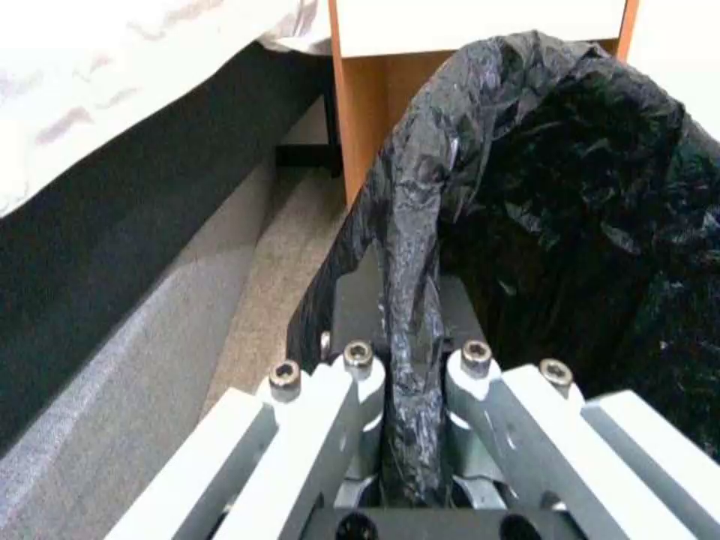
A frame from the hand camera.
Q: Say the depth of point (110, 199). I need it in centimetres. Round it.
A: 28cm.
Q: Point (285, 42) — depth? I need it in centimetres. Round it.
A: 53cm.
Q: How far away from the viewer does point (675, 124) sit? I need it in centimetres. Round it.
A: 16cm.
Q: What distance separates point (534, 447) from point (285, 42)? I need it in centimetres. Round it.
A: 55cm.
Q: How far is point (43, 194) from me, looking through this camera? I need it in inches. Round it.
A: 9in.
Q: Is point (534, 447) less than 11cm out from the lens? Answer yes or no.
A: Yes.
